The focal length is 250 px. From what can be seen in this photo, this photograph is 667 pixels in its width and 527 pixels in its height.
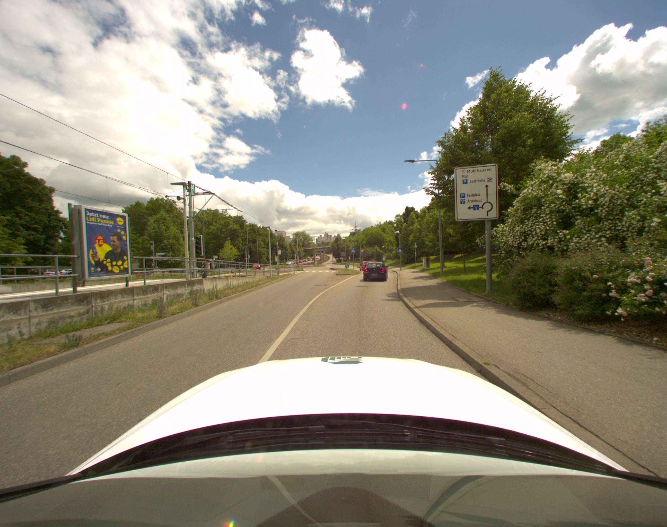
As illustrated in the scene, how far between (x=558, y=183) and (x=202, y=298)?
12.7m

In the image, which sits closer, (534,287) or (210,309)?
(534,287)

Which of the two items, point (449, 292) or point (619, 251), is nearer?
point (619, 251)

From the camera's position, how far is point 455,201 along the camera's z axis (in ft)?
29.8

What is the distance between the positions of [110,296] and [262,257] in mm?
69383

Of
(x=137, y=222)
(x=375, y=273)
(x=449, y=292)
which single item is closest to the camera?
(x=449, y=292)

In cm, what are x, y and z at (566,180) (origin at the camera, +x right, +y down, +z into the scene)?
(640, -226, 699)

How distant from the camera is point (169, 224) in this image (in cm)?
3557

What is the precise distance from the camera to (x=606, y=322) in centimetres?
465

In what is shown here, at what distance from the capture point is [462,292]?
961 centimetres

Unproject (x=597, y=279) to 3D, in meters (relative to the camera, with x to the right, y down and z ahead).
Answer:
(4.97, 0.33, 4.78)

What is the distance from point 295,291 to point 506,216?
9893mm

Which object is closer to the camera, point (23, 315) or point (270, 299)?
point (23, 315)

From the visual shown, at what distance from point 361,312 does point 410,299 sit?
2.38 m

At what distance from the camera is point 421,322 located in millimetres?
6243

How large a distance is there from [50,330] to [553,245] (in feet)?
38.8

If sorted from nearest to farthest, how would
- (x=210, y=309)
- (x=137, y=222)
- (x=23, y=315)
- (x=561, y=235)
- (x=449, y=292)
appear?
(x=23, y=315) < (x=561, y=235) < (x=210, y=309) < (x=449, y=292) < (x=137, y=222)

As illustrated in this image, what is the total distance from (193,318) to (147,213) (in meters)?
82.1

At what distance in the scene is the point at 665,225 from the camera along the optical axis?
508 centimetres

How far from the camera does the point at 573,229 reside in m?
6.25

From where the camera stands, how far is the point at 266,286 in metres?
15.8

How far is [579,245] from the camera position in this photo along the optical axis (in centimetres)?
594

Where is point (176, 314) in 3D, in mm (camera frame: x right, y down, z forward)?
(-4586, 1456, 7059)
